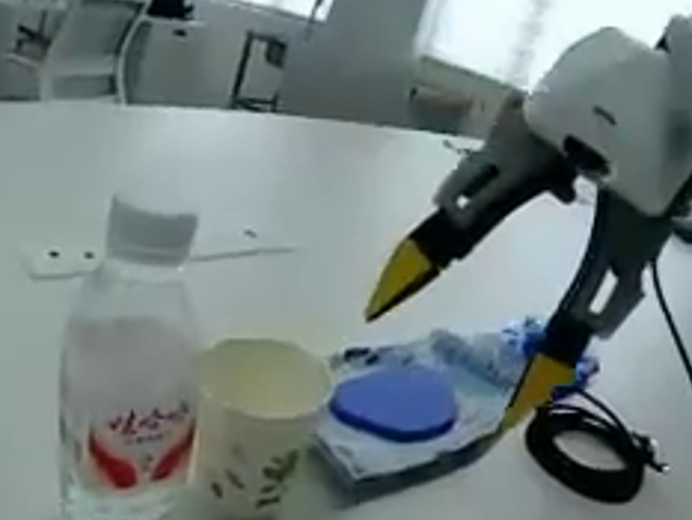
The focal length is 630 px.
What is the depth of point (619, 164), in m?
0.230
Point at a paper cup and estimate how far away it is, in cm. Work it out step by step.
Position in the image: (259, 387)
Edges: (264, 340), (264, 518)
Size in the image = 518 − 340 = 178 px
Physical size ≈ 9.6 cm
Distance from the camera = focal length × physical size ÷ size in the image = 630 × 9.6 ÷ 178 = 34.0 cm
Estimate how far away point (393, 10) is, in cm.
299.0
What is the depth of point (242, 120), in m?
1.183
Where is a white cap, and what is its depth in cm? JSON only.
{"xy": [141, 236], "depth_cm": 20.0}
